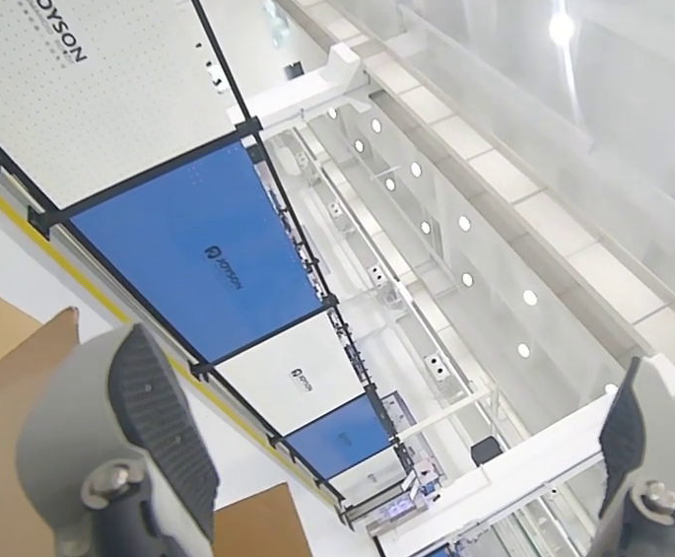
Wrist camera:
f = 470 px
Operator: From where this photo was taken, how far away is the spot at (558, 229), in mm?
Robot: It's about 5912 mm away.
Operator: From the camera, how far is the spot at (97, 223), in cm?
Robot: Maybe 264.5 cm.
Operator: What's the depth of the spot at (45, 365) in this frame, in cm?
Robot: Around 29.1 cm.
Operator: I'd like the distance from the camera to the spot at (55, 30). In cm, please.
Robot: Roughly 206.8 cm.
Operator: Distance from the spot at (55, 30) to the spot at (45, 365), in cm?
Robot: Around 226.6 cm.
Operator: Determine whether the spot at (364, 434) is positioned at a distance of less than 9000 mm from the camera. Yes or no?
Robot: yes
